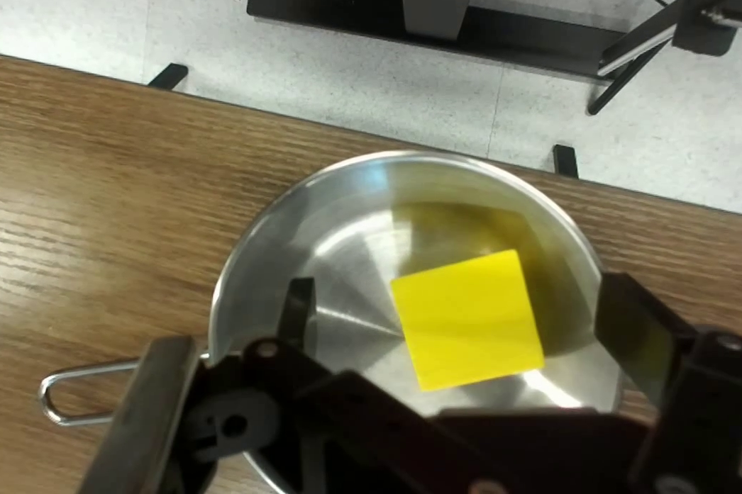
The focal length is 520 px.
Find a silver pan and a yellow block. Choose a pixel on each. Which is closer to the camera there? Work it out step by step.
Silver pan: pixel (355, 281), depth ≈ 19.1 cm
Yellow block: pixel (467, 320), depth ≈ 16.9 cm
Compare the depths: 16.9 < 19.1
Closer: yellow block
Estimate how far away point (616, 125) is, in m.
0.854
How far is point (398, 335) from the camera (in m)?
0.191
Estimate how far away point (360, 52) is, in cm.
86.9
